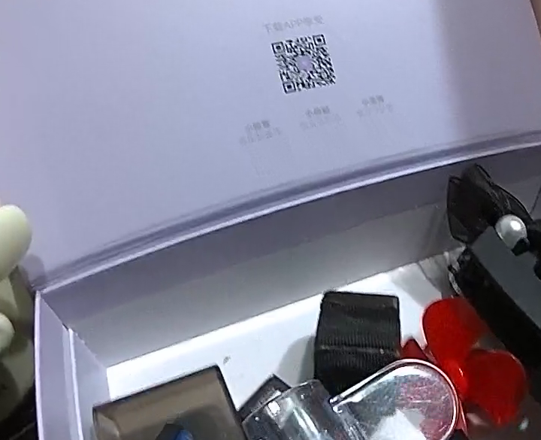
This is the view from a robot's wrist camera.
[request] Calculate the distance from pixel (410,304) to pixel (465,52). Give it in inches. Leave out the unit.
[reply] 4.2
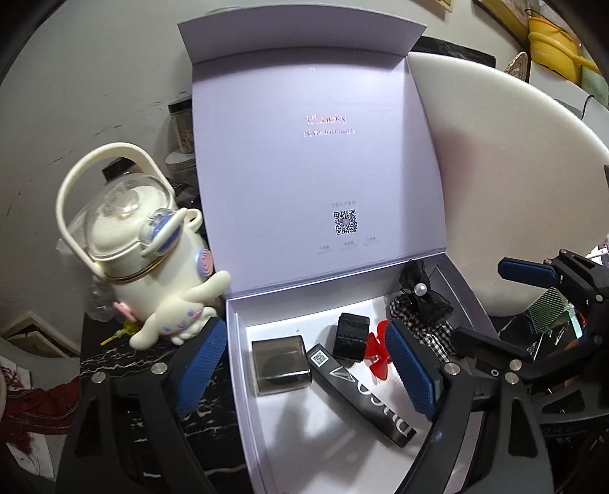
[request] Calculate the distance from pixel (306,315) to pixel (495,214). Give it in inches. Leave out the unit.
[reply] 8.5
